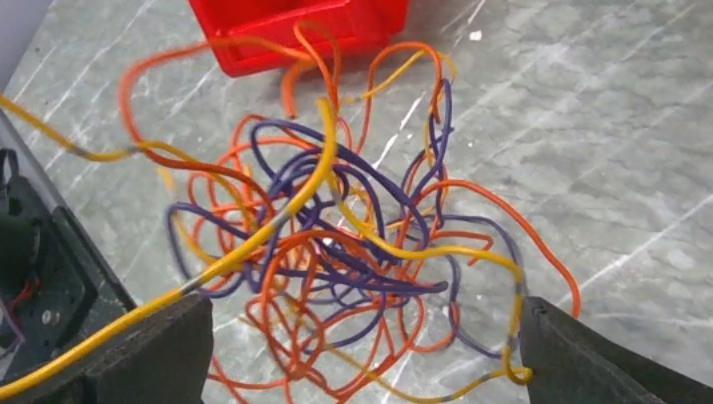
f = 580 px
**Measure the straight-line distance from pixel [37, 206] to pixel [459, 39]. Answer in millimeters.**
392 millimeters

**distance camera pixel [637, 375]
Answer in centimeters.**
8.8 centimeters

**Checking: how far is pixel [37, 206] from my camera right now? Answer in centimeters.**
50.6 centimeters

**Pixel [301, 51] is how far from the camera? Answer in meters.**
0.332 meters

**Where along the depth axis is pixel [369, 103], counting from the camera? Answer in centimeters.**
33.0 centimeters

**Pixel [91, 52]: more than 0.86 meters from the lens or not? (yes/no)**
no

